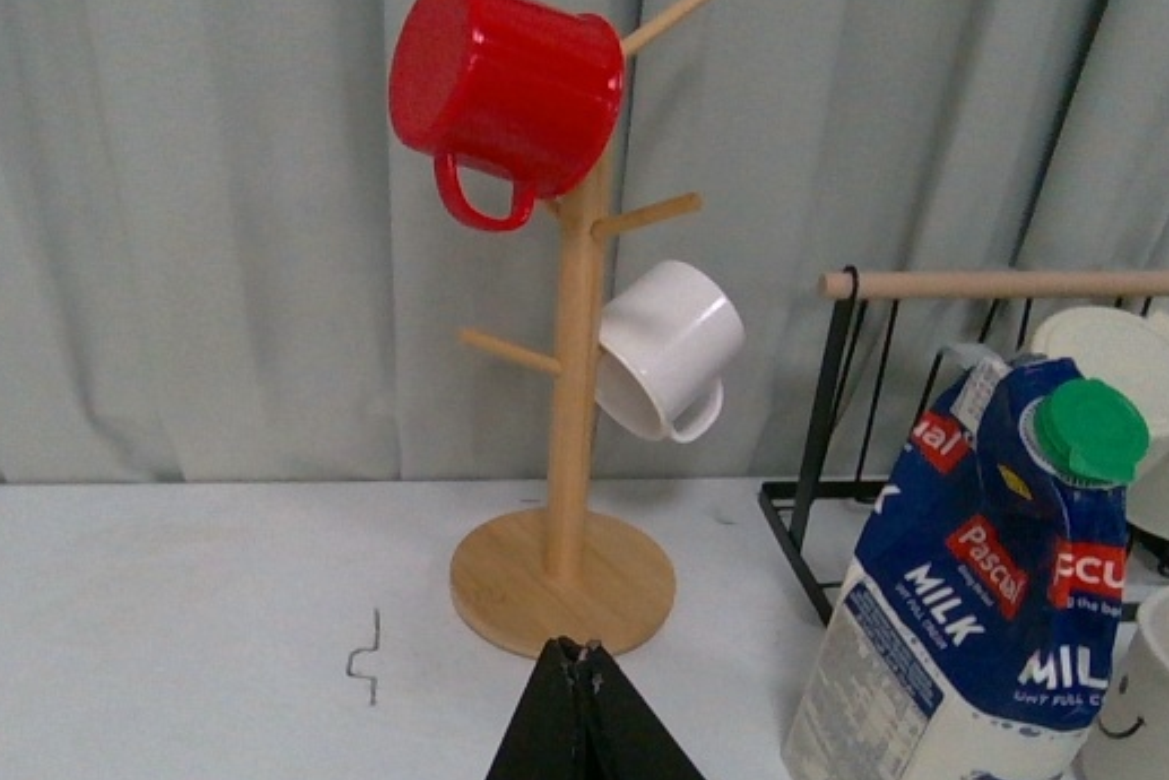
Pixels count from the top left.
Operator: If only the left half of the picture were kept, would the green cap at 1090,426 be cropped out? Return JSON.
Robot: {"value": "yes"}
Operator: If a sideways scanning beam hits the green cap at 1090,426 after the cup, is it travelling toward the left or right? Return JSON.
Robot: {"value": "right"}
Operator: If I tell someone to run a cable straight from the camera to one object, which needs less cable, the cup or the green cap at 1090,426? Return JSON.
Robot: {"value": "the green cap"}
